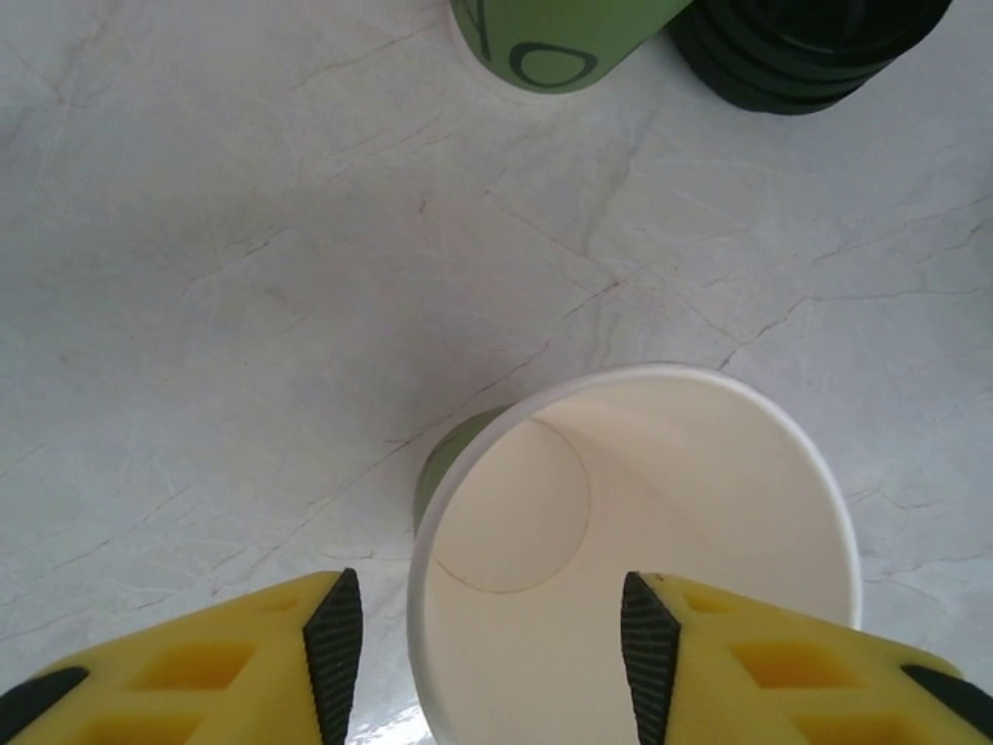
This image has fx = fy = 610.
[request] I need to line up with the cup at (671, 469). How far sideways?
a. right by 4.8 centimeters b. left by 4.8 centimeters
[reply] a
[request] Please estimate how far the cup at (671, 469) lies ahead of the gripper tips along its pointing axis.
a. 3.8 centimeters b. 2.1 centimeters c. 6.6 centimeters
[reply] c
